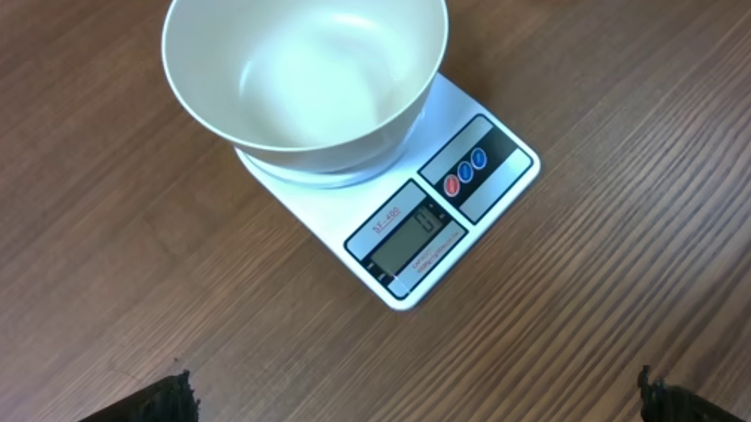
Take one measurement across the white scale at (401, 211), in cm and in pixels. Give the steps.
Actual size ≈ 15.0 cm
Edge pixels: (318, 236), (460, 89)
Apparent size = √((460 - 318)² + (236 - 89)²) = 204 px
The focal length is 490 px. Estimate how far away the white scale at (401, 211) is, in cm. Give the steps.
Depth = focal length · actual size / apparent size = 490 · 15.0 / 204 = 36.0 cm
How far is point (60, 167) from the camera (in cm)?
36.6
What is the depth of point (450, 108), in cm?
35.5
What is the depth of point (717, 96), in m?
0.388
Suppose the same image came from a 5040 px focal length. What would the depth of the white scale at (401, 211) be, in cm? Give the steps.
Depth = focal length · actual size / apparent size = 5040 · 15.0 / 204 = 370.6 cm
